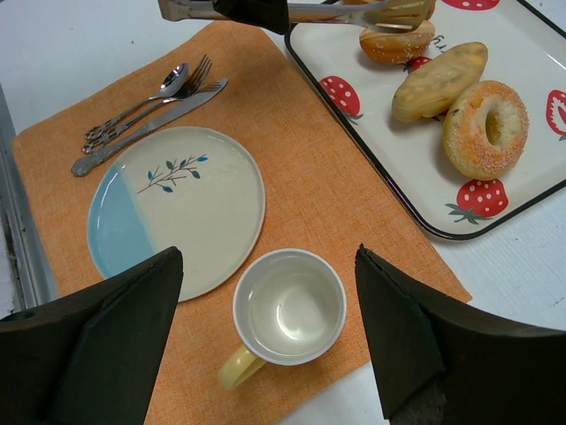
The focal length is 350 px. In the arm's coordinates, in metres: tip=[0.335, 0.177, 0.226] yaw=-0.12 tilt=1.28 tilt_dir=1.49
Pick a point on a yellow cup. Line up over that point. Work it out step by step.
Yellow cup: at (288, 310)
Where the gripper would land: (303, 312)
Offset right in the picture ≈ -0.014 m
Offset up in the picture ≈ 0.002 m
Picture right, in the arm's axes = (cos(yaw), sin(yaw)) = (cos(-0.12), sin(-0.12)) = (0.993, -0.120)
Picture up, in the arm's axes = (-sin(yaw), cos(yaw)) = (0.120, 0.993)
Move = offset right × picture right + offset up × picture up = -0.014 × (0.993, -0.120) + 0.002 × (0.120, 0.993) = (-0.014, 0.004) m
Goal = tip + move = (0.335, 0.177) + (-0.014, 0.004) = (0.321, 0.181) m
Distance to move = √((-0.014)² + 0.004²) = 0.015 m
Lined up to begin with (within 0.02 m)? 0.015 < 0.02, so yes
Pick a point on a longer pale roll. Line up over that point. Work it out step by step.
Longer pale roll: at (440, 80)
Where the gripper would land: (303, 312)
Offset right in the picture ≈ 0.150 m
Offset up in the picture ≈ 0.228 m
Picture right, in the arm's axes = (cos(yaw), sin(yaw)) = (cos(-0.12), sin(-0.12)) = (0.993, -0.120)
Picture up, in the arm's axes = (-sin(yaw), cos(yaw)) = (0.120, 0.993)
Move = offset right × picture right + offset up × picture up = 0.150 × (0.993, -0.120) + 0.228 × (0.120, 0.993) = (0.176, 0.208) m
Goal = tip + move = (0.335, 0.177) + (0.176, 0.208) = (0.511, 0.385) m
Distance to move = √(0.176² + 0.208²) = 0.272 m
Lined up to begin with (within 0.02 m)? 0.272 ≥ 0.02, so no
